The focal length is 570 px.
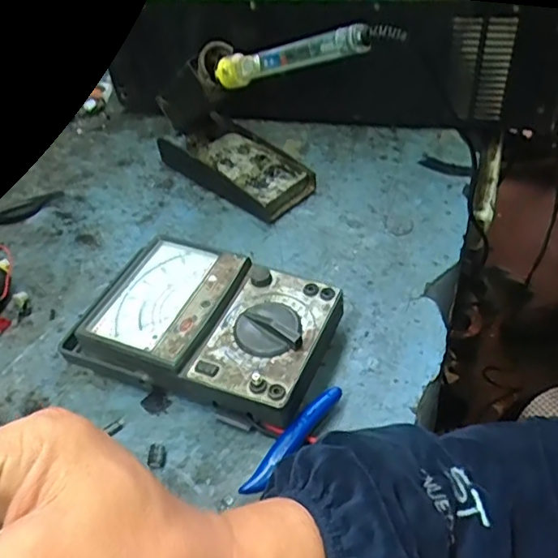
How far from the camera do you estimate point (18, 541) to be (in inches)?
7.20

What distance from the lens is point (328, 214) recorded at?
53.9 cm

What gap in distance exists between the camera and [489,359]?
1.391m

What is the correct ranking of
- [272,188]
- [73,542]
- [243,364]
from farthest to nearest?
[272,188]
[243,364]
[73,542]

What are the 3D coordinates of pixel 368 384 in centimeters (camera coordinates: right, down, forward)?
(6.3, 7.4, 40.6)

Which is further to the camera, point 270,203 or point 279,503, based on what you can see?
point 270,203

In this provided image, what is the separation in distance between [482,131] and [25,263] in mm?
484

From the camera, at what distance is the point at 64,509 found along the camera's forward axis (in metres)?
0.195

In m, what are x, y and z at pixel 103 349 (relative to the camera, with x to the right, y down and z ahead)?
(-0.124, 0.050, 0.405)

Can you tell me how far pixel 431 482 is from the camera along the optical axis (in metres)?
0.269

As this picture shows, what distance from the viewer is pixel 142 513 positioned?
207 millimetres

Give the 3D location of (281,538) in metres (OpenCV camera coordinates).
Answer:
(0.001, 0.105, 0.231)

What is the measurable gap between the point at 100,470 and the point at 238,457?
0.182 metres

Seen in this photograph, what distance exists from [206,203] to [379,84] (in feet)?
0.722

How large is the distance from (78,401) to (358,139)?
15.27 inches

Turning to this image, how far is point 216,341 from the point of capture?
0.398 m

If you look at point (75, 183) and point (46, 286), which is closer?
point (46, 286)

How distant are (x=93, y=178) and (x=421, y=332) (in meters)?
0.389

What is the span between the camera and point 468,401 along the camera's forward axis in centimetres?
126.0

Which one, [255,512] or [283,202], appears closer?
[255,512]

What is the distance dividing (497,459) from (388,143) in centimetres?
39.5

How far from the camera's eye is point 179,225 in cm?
54.7

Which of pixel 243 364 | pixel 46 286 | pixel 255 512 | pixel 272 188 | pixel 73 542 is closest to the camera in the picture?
pixel 73 542
